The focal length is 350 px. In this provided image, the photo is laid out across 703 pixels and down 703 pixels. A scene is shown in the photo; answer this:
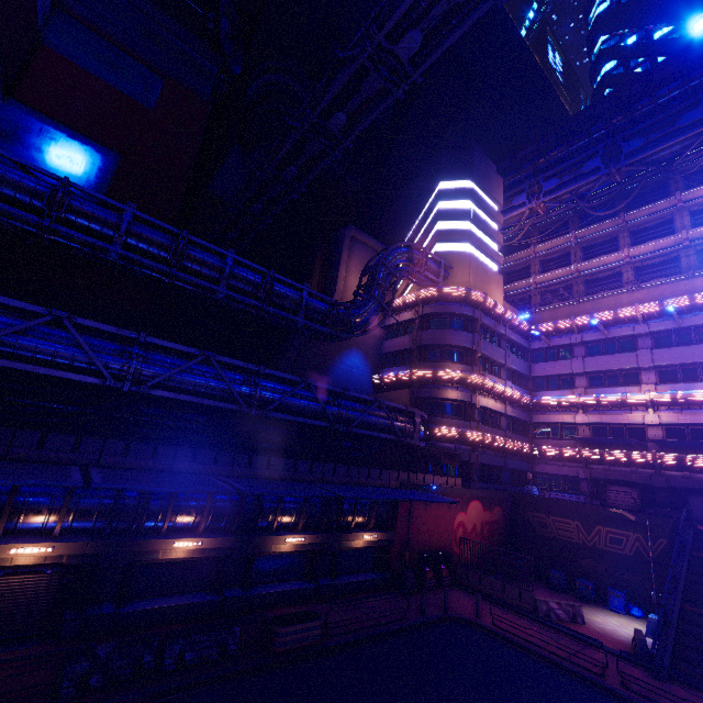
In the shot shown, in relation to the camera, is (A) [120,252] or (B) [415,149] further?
(B) [415,149]

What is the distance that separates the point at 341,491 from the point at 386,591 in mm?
9491

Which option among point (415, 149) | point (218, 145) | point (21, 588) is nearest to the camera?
point (21, 588)

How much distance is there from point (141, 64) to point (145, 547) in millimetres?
35005

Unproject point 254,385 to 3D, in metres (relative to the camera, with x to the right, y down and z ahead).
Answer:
(-4.66, 1.61, 16.84)

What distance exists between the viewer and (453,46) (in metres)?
55.9

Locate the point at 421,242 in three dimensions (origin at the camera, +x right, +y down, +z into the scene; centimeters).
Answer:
(727, -1140, 3666)

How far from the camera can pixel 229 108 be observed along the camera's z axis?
45094 millimetres

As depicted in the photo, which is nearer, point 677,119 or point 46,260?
point 46,260

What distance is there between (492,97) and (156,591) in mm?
80393

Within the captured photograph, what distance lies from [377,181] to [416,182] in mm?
22539

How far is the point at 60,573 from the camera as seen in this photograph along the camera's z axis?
12555 millimetres

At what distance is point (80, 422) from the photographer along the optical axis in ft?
45.9

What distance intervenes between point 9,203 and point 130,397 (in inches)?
414

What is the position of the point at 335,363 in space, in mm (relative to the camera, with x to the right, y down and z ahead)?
(-1458, 1056, 32188)

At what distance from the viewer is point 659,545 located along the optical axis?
74.1 feet

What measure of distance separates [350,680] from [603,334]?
3288 centimetres

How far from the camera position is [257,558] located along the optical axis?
672 inches

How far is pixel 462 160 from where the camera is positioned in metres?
37.3

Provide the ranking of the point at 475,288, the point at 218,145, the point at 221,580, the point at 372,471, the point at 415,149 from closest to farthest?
the point at 221,580 < the point at 372,471 < the point at 475,288 < the point at 218,145 < the point at 415,149

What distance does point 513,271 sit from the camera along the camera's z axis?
5072 centimetres

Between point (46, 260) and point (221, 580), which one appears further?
point (46, 260)

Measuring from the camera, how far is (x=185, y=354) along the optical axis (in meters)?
36.4
